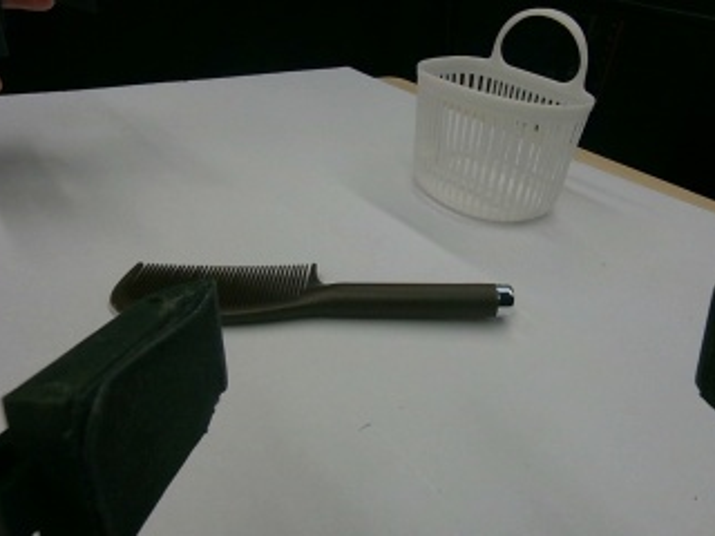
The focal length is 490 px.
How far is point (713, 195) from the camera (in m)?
1.735
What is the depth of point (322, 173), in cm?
41.8
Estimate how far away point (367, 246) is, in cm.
32.9
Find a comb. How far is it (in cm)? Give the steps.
Position in the image: (264, 293)
Endpoints: (112, 293), (512, 293)
Apparent size = 512 - 112 = 400 px
Actual size ≈ 21.7 cm
Depth = focal length * actual size / apparent size = 490 * 21.7 / 400 = 26.6 cm
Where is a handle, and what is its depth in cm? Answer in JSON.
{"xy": [577, 83], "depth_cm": 35.3}
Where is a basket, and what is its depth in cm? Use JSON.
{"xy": [501, 117], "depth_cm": 32.1}
